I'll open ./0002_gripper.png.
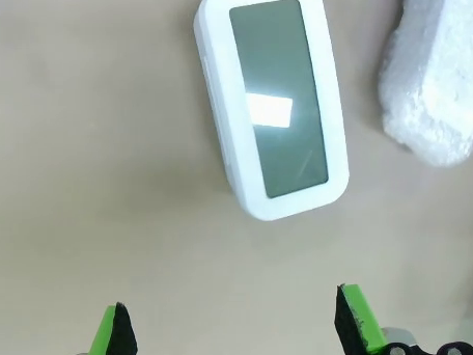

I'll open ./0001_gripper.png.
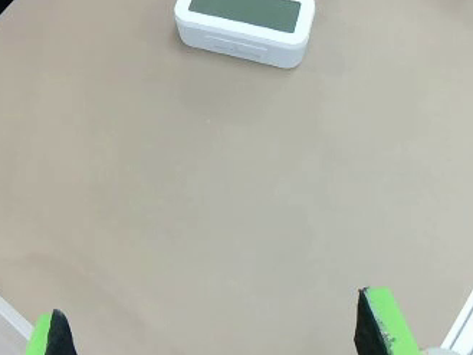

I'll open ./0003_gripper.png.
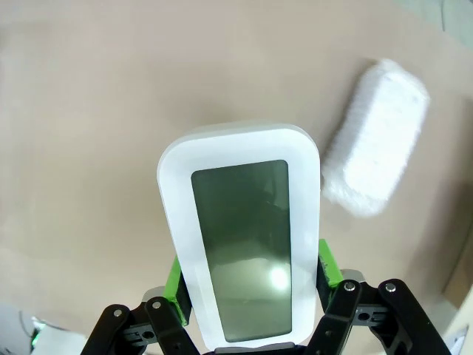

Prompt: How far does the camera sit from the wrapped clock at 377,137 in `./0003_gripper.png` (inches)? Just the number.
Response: 9.7

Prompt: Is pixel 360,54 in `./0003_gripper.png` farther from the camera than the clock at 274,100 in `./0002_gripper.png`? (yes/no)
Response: Yes.

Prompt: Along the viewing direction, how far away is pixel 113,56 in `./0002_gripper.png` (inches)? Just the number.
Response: 8.6

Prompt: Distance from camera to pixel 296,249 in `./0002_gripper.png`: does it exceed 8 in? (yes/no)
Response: Yes.

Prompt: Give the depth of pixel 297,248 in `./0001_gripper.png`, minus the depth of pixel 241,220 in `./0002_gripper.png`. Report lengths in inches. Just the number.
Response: 8.2

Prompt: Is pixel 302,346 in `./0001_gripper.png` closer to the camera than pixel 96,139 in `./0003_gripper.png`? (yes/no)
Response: No.

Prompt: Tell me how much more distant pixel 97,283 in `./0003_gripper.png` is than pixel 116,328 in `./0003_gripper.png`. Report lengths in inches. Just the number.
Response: 9.7

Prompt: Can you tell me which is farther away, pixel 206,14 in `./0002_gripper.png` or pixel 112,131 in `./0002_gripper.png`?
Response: pixel 112,131 in `./0002_gripper.png`

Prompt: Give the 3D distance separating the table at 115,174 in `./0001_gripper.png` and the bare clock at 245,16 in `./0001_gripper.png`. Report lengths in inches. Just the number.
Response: 7.9

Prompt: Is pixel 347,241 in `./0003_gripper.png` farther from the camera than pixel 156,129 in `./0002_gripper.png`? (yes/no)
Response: Yes.

